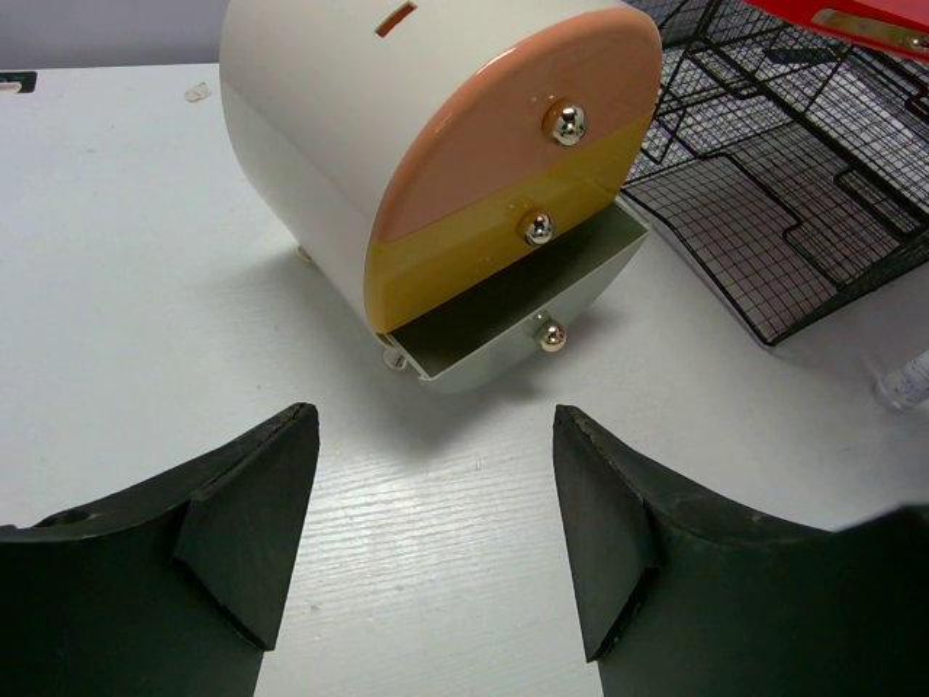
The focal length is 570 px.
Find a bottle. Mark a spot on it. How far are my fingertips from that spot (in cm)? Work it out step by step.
Where the fingertips would meet: at (433, 418), depth ~ 14.9 cm
Bottle: at (902, 388), depth ~ 46.4 cm
Forward = object depth - fingertip depth = 46.4 - 14.9 = 31.5 cm
Right of the fingertips ~ 37.5 cm
Down from the fingertips ~ 1.2 cm
Total distance = sqrt(forward**2 + right**2 + down**2) = sqrt(31.5**2 + 37.5**2 + 1.2**2) = 49.0 cm
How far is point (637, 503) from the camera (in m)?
0.082
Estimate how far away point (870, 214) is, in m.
0.602
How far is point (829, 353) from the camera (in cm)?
50.2
